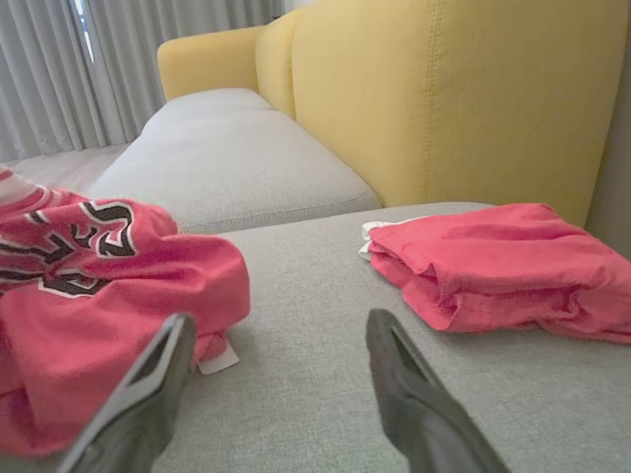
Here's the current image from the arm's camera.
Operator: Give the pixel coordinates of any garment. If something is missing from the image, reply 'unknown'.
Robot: (82, 300)
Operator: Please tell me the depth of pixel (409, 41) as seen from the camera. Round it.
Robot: 63cm
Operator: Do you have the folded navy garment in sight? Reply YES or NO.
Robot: NO
